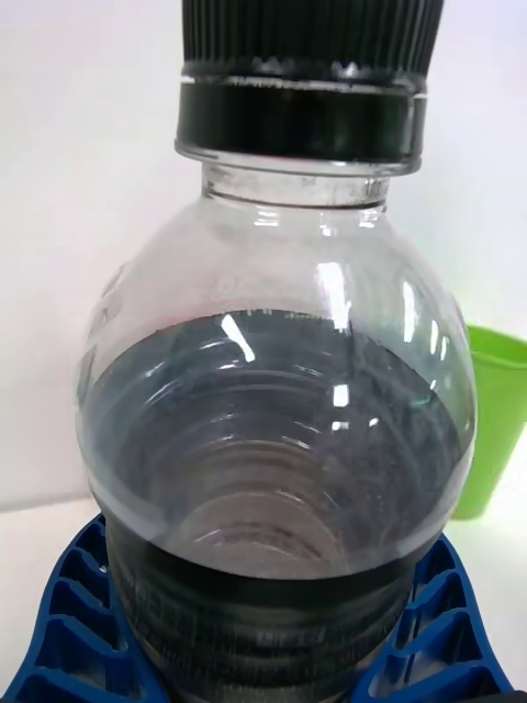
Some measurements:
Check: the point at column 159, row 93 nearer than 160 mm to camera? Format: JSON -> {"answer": false}
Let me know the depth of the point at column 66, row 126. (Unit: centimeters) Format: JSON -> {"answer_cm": 34.8}
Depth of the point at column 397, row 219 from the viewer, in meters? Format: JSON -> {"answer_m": 0.518}
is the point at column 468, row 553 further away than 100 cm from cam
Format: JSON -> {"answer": false}
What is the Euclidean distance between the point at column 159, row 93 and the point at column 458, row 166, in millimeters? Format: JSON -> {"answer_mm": 365}
